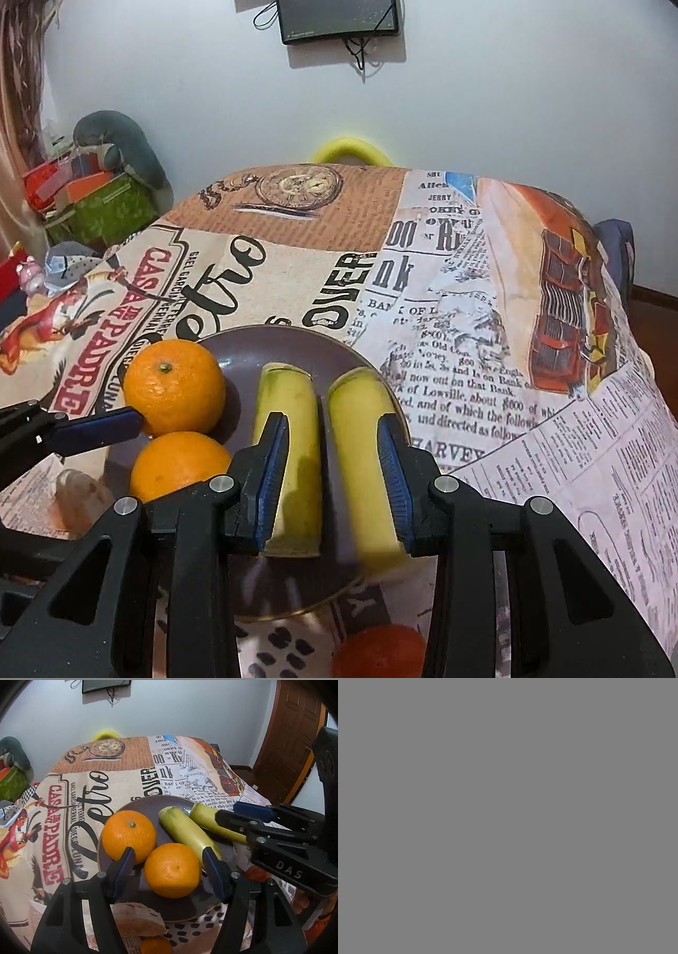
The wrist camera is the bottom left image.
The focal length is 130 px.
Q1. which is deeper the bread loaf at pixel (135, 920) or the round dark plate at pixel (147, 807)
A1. It's the round dark plate.

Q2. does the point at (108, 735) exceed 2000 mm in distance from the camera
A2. no

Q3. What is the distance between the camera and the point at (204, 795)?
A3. It's roughly 27.0 cm from the lens.

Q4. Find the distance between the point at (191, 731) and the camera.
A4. The depth is 113.9 cm.

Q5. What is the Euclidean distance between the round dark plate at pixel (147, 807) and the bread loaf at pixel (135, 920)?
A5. Looks like 16.4 cm.

